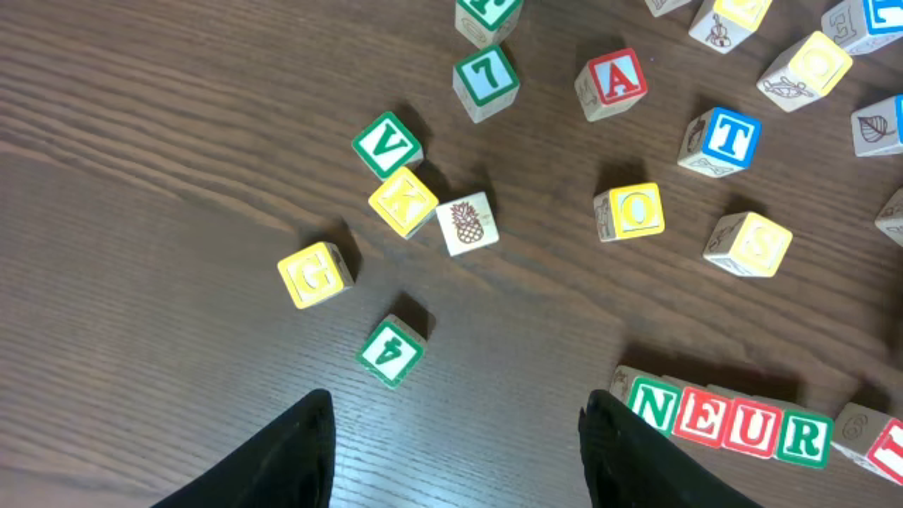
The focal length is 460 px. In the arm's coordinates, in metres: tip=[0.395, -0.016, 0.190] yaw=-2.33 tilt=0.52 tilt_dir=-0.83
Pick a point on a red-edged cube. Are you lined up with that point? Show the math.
Red-edged cube: at (613, 89)
Going straight down, the gripper lands at: (440, 325)
Offset right in the image ≈ 0.101 m
Offset up in the image ≈ 0.142 m
Image right, in the arm's axes = (cos(yaw), sin(yaw)) = (cos(-2.33), sin(-2.33)) = (-0.688, -0.725)
Image up, in the arm's axes = (-sin(yaw), cos(yaw)) = (0.725, -0.688)
Move = offset right × image right + offset up × image up = 0.101 × (-0.688, -0.725) + 0.142 × (0.725, -0.688) = (0.033, -0.171) m
New position = tip + move = (0.395, -0.016) + (0.033, -0.171) = (0.428, -0.187) m
Distance to move = √(0.033² + (-0.171)²) = 0.174 m
Lined up (within 0.02 m)? 0.174 ≥ 0.02, so no
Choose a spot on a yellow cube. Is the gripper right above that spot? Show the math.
Yellow cube: at (402, 199)
Going straight down, the gripper lands at: (440, 325)
Offset right in the image ≈ -0.022 m
Offset up in the image ≈ 0.076 m
Image right, in the arm's axes = (cos(yaw), sin(yaw)) = (cos(-2.33), sin(-2.33)) = (-0.688, -0.725)
Image up, in the arm's axes = (-sin(yaw), cos(yaw)) = (0.725, -0.688)
Move = offset right × image right + offset up × image up = -0.022 × (-0.688, -0.725) + 0.076 × (0.725, -0.688) = (0.070, -0.036) m
New position = tip + move = (0.395, -0.016) + (0.070, -0.036) = (0.465, -0.052) m
Distance to move = √(0.070² + (-0.036)²) = 0.079 m
Lined up (within 0.02 m)? 0.079 ≥ 0.02, so no
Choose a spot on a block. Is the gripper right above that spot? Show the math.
Block: at (800, 78)
Going straight down, the gripper lands at: (440, 325)
Offset right in the image ≈ 0.215 m
Offset up in the image ≈ 0.151 m
Image right, in the arm's axes = (cos(yaw), sin(yaw)) = (cos(-2.33), sin(-2.33)) = (-0.688, -0.725)
Image up, in the arm's axes = (-sin(yaw), cos(yaw)) = (0.725, -0.688)
Move = offset right × image right + offset up × image up = 0.215 × (-0.688, -0.725) + 0.151 × (0.725, -0.688) = (-0.038, -0.260) m
New position = tip + move = (0.395, -0.016) + (-0.038, -0.260) = (0.357, -0.276) m
Distance to move = √((-0.038)² + (-0.260)²) = 0.263 m
Lined up (within 0.02 m)? 0.263 ≥ 0.02, so no
